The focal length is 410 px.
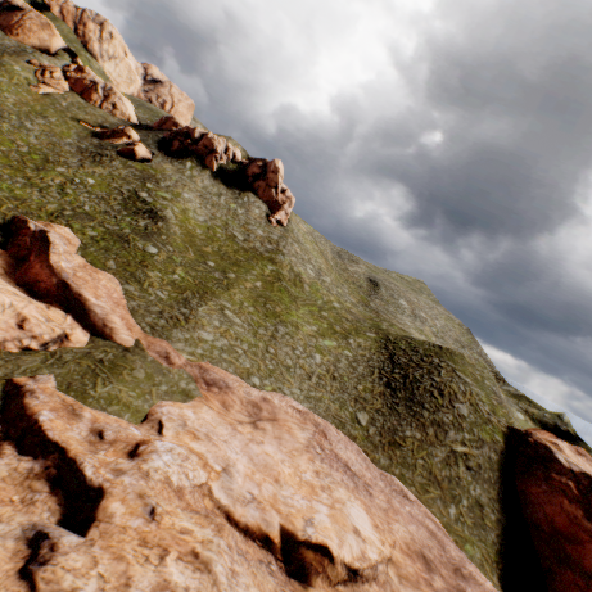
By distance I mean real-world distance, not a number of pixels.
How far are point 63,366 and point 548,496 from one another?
1519 inches

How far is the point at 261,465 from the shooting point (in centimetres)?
2445

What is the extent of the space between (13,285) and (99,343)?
7.82 m

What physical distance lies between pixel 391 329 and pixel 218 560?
44.3 m

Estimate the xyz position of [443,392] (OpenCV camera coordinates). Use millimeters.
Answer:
(14843, 9534, 40521)

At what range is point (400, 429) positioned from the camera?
119ft

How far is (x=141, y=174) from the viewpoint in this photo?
186 ft

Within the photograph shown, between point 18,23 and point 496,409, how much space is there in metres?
93.4

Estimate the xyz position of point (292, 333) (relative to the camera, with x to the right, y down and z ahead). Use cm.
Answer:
(-25, 376, 4273)

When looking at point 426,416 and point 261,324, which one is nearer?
point 426,416

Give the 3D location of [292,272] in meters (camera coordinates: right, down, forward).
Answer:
(-0.34, -3.23, 55.59)

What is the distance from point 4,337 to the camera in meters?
26.5

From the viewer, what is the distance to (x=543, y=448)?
37.1 metres

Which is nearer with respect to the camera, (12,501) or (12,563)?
(12,563)

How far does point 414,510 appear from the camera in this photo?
2765 cm

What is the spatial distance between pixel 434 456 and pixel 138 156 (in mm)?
53029

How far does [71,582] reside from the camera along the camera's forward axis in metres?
12.9

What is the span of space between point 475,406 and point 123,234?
40182 millimetres

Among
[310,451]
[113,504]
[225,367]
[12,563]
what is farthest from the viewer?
[225,367]

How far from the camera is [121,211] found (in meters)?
47.6

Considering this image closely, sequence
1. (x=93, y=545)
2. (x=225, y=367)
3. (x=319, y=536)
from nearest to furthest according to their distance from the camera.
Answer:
1. (x=93, y=545)
2. (x=319, y=536)
3. (x=225, y=367)

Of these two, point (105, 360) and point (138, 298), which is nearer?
point (105, 360)

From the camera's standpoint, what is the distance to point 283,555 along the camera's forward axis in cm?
1995
